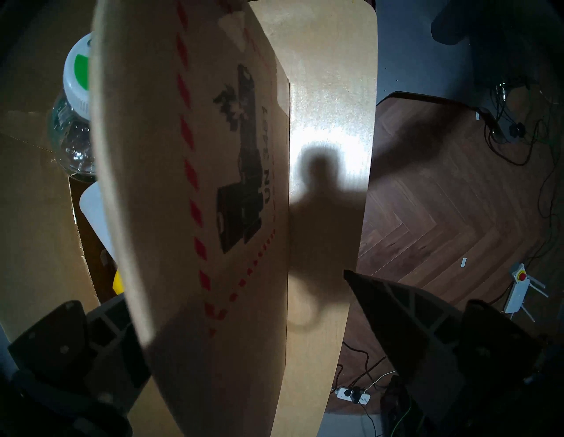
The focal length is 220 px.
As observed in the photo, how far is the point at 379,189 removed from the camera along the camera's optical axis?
0.899 m

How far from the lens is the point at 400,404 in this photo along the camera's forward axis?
1021 mm

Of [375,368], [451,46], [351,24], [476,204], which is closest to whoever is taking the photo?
[351,24]

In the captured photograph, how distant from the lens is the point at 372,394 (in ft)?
3.957

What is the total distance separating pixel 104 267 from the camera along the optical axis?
258mm

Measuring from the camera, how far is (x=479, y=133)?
76.7 centimetres

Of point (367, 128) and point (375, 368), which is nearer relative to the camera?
point (367, 128)

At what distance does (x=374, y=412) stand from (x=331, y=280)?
176.8 centimetres

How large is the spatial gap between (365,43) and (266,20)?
0.281 ft

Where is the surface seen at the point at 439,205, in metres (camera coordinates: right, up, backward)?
(0.698, 0.060, -0.874)

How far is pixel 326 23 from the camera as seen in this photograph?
0.494 feet

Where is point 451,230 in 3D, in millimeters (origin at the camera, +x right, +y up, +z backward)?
(778, -51, -891)

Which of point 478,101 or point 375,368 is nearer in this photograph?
point 478,101

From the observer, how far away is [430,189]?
863 millimetres

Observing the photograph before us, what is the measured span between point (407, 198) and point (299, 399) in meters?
0.885

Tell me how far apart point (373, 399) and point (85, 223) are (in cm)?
176.6

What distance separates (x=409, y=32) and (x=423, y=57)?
4.26 inches

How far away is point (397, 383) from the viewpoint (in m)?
1.099

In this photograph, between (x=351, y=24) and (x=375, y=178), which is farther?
(x=375, y=178)

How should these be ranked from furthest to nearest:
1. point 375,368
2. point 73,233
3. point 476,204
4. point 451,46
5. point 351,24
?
point 375,368 → point 476,204 → point 451,46 → point 73,233 → point 351,24

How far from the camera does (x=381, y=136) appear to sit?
2.764ft

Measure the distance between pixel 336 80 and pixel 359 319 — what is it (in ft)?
3.806

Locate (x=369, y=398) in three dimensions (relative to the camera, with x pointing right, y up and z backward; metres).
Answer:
(0.583, -1.179, -1.212)
